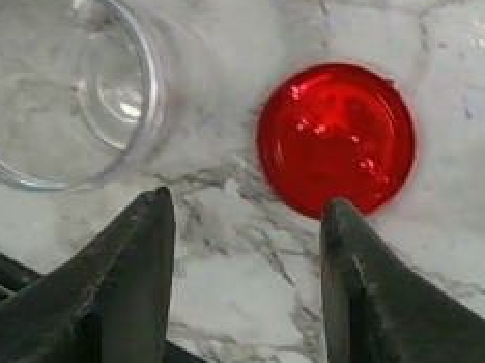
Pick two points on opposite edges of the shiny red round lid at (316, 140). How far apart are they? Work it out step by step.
Physical size: about 6.4 cm
Edge pixels: (257, 145), (412, 132)
Size in the image = sqrt((412 - 257)^2 + (145 - 132)^2) = 156 px
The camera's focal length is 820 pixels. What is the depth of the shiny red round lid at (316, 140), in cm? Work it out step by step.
Depth = focal length * physical size / size in the image = 820 * 6.4 / 156 = 33.6 cm
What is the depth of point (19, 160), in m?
0.355
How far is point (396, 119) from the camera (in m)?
0.334
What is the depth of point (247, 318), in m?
0.350
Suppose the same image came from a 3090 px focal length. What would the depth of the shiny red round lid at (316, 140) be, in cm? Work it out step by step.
Depth = focal length * physical size / size in the image = 3090 * 6.4 / 156 = 126.8 cm
